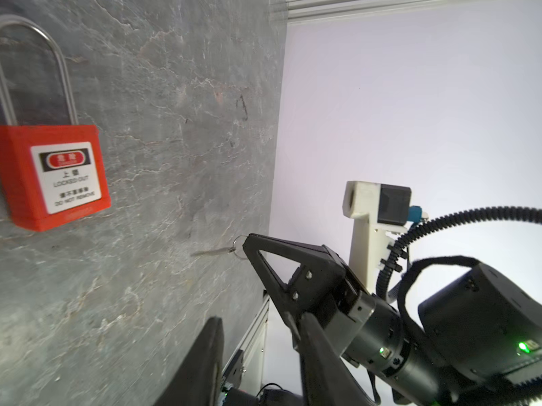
Prompt: Would you disagree or agree with calling it a mistake to say the padlock at x=47, y=158 is left of the gripper from the camera's view?
Response: Disagree

Prompt: From the wrist camera's view, on which side of the gripper, left or right, could another object sit without sharing the steel shackle at x=5, y=20's side?
Response: Right

Prompt: In image coordinates where y increases downward, which object has the bigger y value: the padlock at x=47, y=158 or the steel shackle at x=5, y=20?
Response: The padlock

